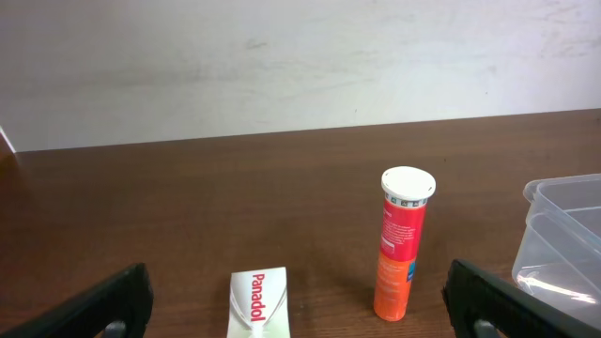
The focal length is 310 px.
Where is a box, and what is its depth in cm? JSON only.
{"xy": [257, 286], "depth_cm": 26.2}
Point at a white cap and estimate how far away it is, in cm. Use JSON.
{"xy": [408, 182], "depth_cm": 20.0}
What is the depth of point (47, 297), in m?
0.30
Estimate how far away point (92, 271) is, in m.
0.33
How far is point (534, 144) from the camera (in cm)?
51.9
